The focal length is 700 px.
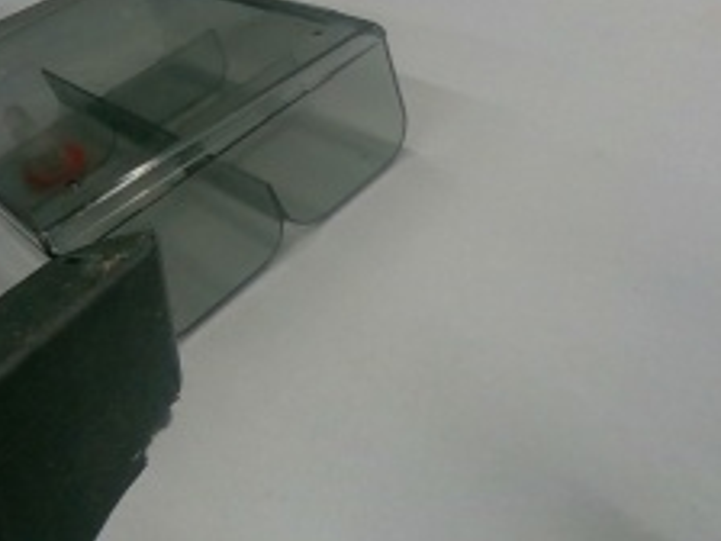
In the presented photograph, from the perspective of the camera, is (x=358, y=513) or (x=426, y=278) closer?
(x=358, y=513)

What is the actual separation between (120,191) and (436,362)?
9.7cm

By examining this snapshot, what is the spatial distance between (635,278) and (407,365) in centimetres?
6.8

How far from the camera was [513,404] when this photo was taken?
6.73 inches

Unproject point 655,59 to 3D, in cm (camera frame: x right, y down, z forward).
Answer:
(11.4, -8.2, 25.7)

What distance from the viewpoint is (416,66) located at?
0.998 ft

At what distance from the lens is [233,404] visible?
7.87 inches

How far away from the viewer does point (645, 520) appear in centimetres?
14.1

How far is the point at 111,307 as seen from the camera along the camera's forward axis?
0.082 m

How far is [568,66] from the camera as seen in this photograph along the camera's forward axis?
0.271 metres

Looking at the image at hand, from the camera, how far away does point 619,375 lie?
0.548 feet

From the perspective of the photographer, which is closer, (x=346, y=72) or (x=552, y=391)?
(x=552, y=391)

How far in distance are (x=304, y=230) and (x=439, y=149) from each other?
0.058 metres

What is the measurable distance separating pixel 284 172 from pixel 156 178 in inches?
1.66

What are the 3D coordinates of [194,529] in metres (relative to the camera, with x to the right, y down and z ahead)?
(-0.039, 0.062, 0.175)

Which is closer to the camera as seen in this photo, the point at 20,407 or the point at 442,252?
the point at 20,407

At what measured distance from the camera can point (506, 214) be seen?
0.222m
